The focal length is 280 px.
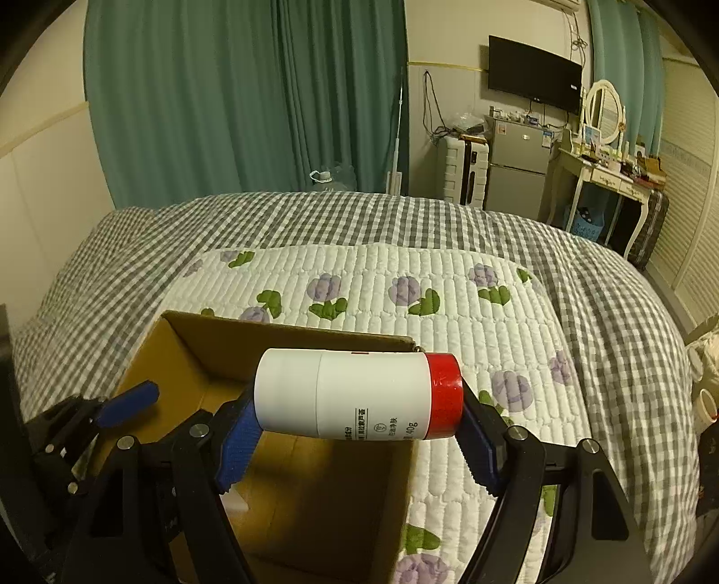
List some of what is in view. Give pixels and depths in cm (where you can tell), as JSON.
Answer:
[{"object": "flower mat", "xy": [450, 288], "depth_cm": 33.8}, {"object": "red cap", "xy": [444, 395], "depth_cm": 8.9}, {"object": "grey checked bedspread", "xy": [607, 306]}]

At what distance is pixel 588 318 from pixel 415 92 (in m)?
1.988

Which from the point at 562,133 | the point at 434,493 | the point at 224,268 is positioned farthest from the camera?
the point at 562,133

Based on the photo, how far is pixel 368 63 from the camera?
1492 mm

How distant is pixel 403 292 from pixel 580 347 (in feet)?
0.771

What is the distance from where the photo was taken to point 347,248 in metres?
0.402

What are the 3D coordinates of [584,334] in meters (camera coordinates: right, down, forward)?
(0.278, 0.041, 0.257)

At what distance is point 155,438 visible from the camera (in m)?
0.183

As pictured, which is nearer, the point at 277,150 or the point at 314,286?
the point at 314,286

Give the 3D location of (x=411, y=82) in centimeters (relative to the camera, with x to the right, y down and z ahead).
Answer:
(37.0, -156.8, 150.3)

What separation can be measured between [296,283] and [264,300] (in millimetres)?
49

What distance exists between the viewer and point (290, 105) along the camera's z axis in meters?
1.736

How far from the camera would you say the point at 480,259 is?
36.9 centimetres

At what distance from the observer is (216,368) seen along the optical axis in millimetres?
257

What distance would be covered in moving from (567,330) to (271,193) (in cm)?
61.8

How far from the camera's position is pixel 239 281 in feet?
1.234

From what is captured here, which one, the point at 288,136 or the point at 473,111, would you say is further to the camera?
the point at 288,136

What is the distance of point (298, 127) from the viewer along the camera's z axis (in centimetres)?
185.9
